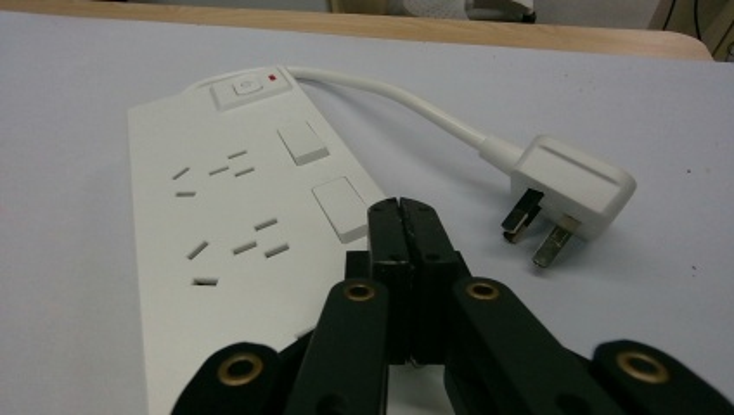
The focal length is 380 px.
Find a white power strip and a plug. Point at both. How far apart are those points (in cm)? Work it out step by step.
White power strip: at (255, 191), depth ≈ 13.9 cm
Plug: at (566, 185), depth ≈ 12.1 cm
Offset across the image ≈ 10.6 cm
Depth offset = 13.9 − 12.1 = 1.8 cm
Distance = √(offset across the image² + depth offset²) = √(10.6² + 1.8²) = 10.8 cm
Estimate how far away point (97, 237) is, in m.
0.163
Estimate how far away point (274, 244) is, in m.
0.121
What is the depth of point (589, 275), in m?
0.133
